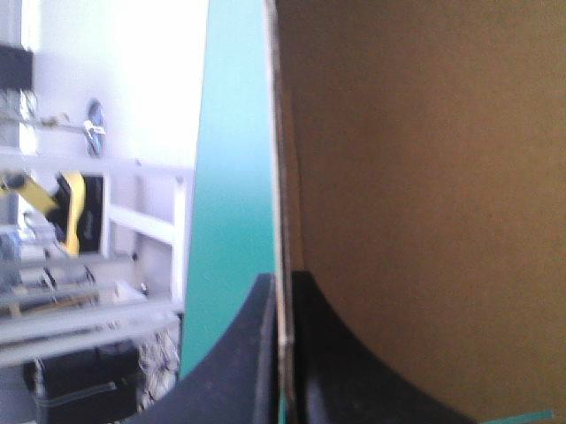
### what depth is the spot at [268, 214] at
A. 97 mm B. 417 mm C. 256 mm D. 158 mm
B.

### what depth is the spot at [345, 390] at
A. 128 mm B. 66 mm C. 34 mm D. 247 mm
B.

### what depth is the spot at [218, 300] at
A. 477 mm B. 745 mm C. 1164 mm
A.

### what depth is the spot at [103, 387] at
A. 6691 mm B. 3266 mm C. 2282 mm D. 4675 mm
C.

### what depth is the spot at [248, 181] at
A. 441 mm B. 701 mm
A.

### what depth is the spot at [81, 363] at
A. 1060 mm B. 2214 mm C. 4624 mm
B.

